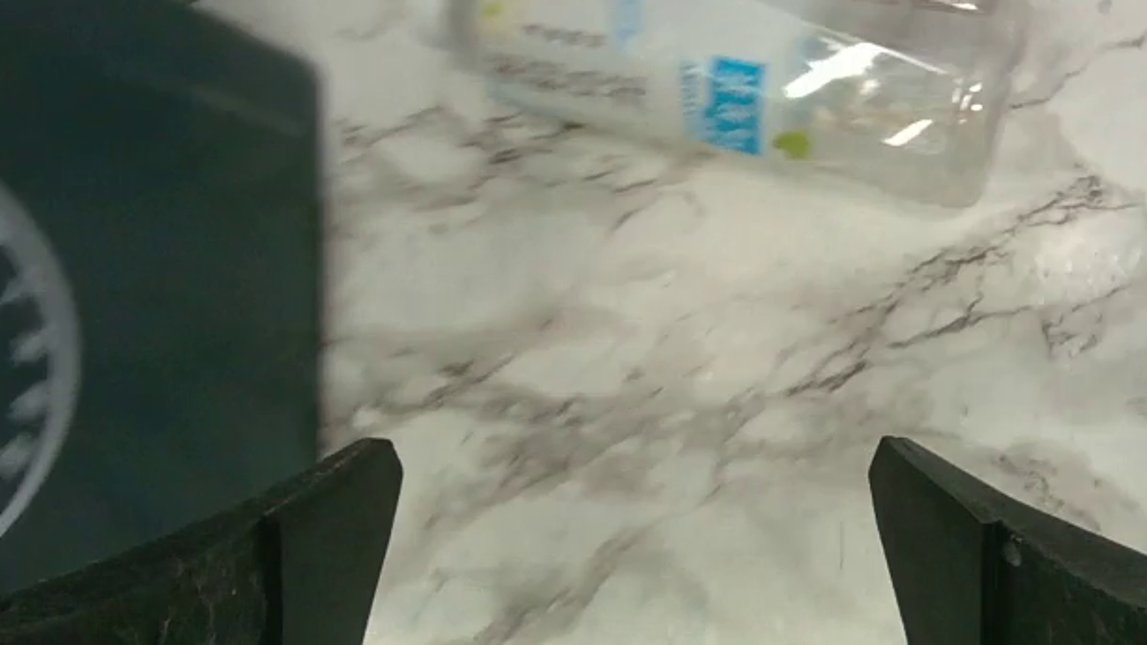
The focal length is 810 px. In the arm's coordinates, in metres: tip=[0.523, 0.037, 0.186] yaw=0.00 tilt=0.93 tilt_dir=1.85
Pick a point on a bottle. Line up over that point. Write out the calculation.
Bottle: at (790, 60)
Where the gripper would land: (796, 403)
Error right in the image ≈ 0.013 m
Error up in the image ≈ 0.103 m
Image right, in the arm's axes = (cos(yaw), sin(yaw)) = (cos(0.00), sin(0.00)) = (1.000, 0.000)
Image up, in the arm's axes = (-sin(yaw), cos(yaw)) = (0.000, 1.000)
Move = error right × image right + error up × image up = 0.013 × (1.000, 0.000) + 0.103 × (0.000, 1.000) = (0.013, 0.103) m
Target = tip + move = (0.523, 0.037) + (0.013, 0.103) = (0.536, 0.140) m
Distance to move = √(0.013² + 0.103²) = 0.104 m
Lined up before moving (within 0.02 m)? 0.104 ≥ 0.02, so no
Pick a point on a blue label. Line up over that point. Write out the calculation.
Blue label: at (734, 107)
Where the gripper would land: (796, 403)
Error right in the image ≈ -0.006 m
Error up in the image ≈ 0.093 m
Image right, in the arm's axes = (cos(yaw), sin(yaw)) = (cos(0.00), sin(0.00)) = (1.000, 0.000)
Image up, in the arm's axes = (-sin(yaw), cos(yaw)) = (0.000, 1.000)
Move = error right × image right + error up × image up = -0.006 × (1.000, 0.000) + 0.093 × (0.000, 1.000) = (-0.006, 0.093) m
Target = tip + move = (0.523, 0.037) + (-0.006, 0.093) = (0.517, 0.130) m
Distance to move = √((-0.006)² + 0.093²) = 0.093 m
Lined up before moving (within 0.02 m)? 0.093 ≥ 0.02, so no
